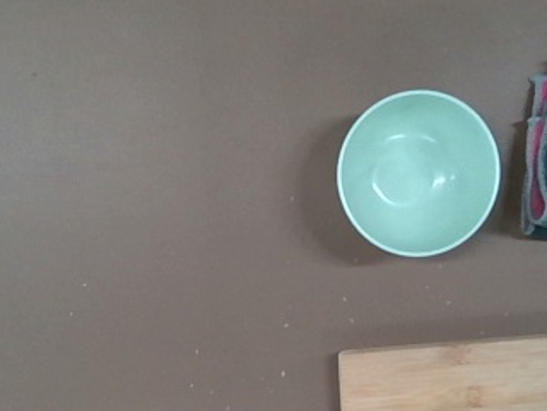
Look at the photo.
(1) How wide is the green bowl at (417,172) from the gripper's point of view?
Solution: 11.8 cm
